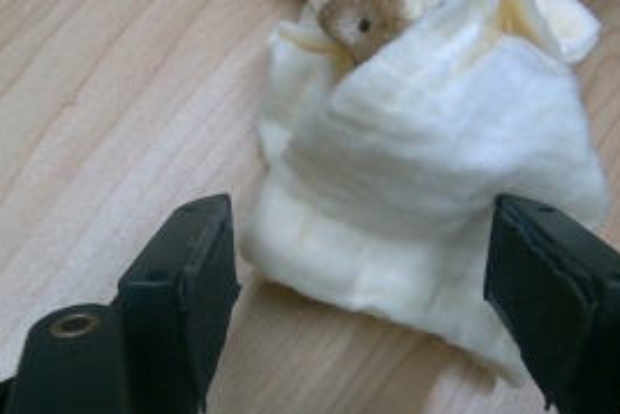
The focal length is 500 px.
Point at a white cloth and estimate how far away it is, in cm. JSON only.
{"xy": [429, 130], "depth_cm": 8.1}
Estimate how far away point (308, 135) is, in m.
0.09
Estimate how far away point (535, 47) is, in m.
0.09
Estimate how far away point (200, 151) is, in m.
0.13
